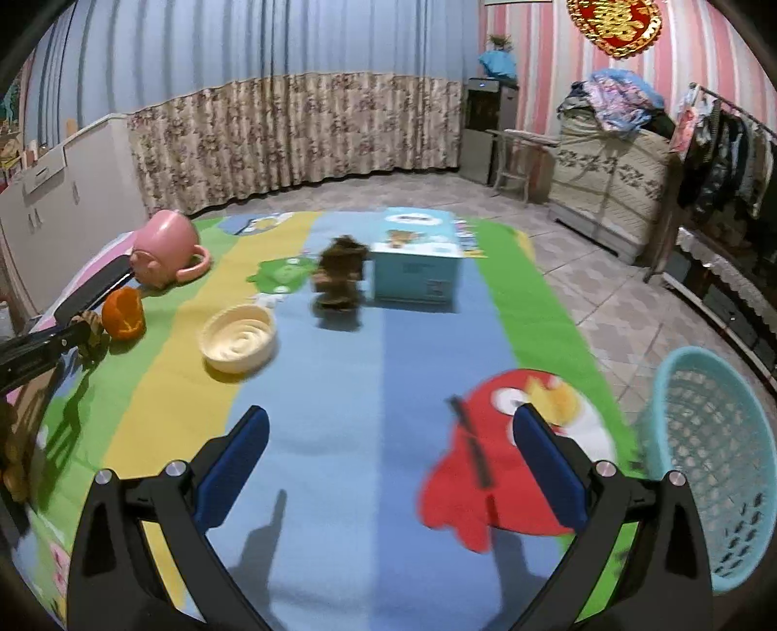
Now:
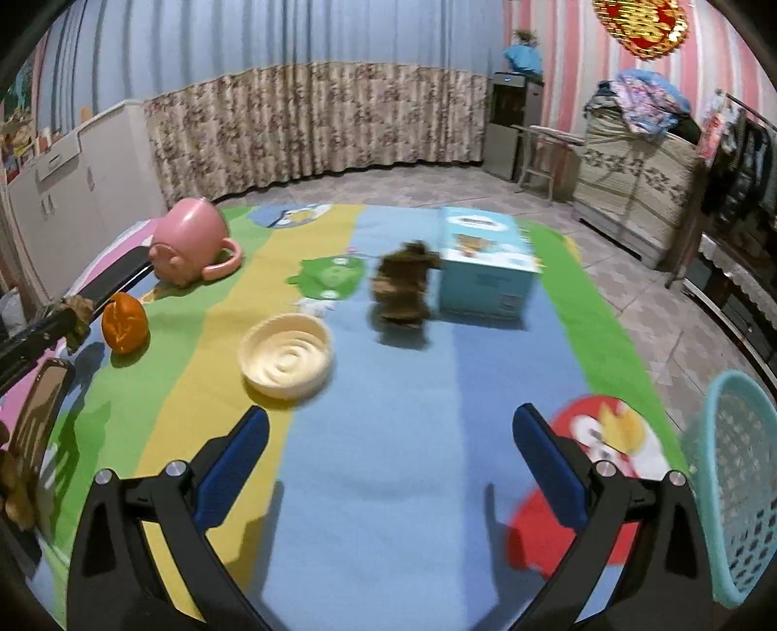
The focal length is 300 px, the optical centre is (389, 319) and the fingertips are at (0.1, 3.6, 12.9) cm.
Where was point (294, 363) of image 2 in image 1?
[245, 345]
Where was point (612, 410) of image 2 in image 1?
[542, 383]
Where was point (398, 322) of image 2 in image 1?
[334, 308]
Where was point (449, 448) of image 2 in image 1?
[370, 413]
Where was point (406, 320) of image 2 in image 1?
[339, 305]
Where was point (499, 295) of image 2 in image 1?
[426, 281]
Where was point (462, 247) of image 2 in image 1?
[391, 241]
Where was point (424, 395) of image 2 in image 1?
[352, 369]
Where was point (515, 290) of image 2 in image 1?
[440, 276]
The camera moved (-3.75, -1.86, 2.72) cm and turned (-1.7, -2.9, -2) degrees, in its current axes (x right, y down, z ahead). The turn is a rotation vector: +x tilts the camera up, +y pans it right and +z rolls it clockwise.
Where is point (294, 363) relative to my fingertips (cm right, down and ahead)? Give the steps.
Match in image 1: (245, 345)
Lens distortion: small
Without the rotation = (245, 345) rotated by (1.7, 2.9, 2) degrees = (263, 331)
Disparity in y = 331 - 363 = -32 px
Pixels from centre = 331 - 319 = 12 px
Depth = (focal length * move down - pixels from centre * move ahead) / disparity = (300 * (-1.86) - 12 * 2.72) / (-32) = (-558 - 32.64) / (-32) = -590.64 / (-32) = 18.5 cm
Right of the camera ~ -6.1 cm
Down from the camera ~ 2.9 cm
Offset = (right, down, depth) - fingertips = (-6.1, 2.9, 18.5) - (0.1, 3.6, 12.9) = (-6.2, -0.7, 5.6) cm
Between the fingers? no
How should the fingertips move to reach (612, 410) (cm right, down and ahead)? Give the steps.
Match in image 1: (542, 383)
Lens distortion: too large to triangulate
Estimated depth ~ 15.9 cm
Right of the camera ~ 15.5 cm
Down from the camera ~ 6.4 cm
Offset = (right, down, depth) - fingertips = (15.5, 6.4, 15.9) - (0.1, 3.6, 12.9) = (15.4, 2.8, 3.0) cm
Between the fingers? no
